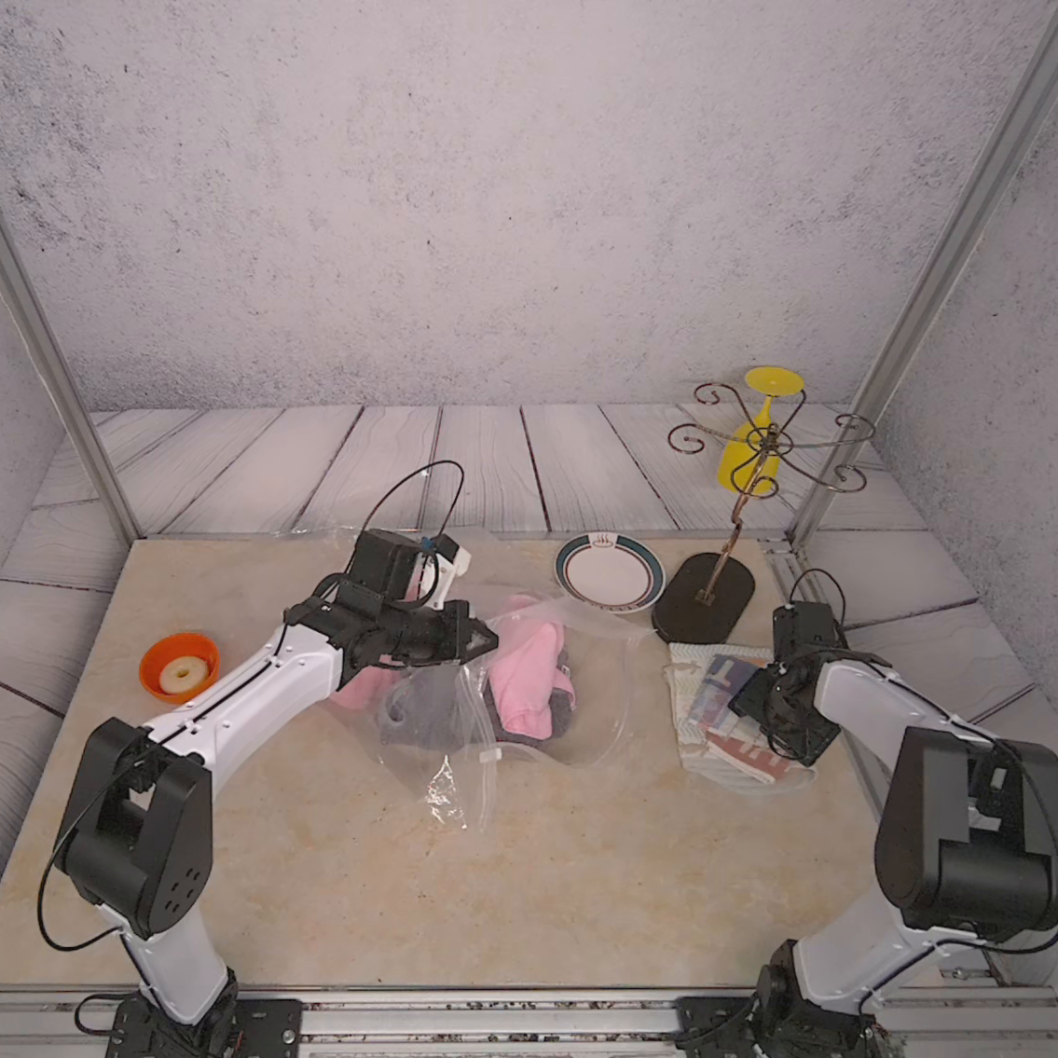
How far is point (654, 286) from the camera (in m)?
0.940
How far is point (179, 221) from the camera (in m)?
0.879
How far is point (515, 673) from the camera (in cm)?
89.1
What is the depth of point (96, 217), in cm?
87.1
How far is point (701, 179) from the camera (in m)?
0.842
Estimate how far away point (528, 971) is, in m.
0.796
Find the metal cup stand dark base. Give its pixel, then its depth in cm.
(717, 589), 111.1 cm
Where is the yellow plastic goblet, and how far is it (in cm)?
(750, 458), 89.1 cm
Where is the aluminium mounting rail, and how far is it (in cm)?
(1025, 1037), 75.6 cm
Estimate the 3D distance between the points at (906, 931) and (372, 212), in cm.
89.9
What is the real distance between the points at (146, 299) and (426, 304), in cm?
37.8
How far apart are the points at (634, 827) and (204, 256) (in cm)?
91.9
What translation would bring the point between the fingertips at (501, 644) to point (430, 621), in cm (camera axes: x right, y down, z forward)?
-8.4, -3.1, -7.9
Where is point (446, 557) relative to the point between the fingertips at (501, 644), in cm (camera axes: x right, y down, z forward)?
-6.5, -10.1, -4.1
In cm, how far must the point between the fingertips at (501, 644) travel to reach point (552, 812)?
25.0
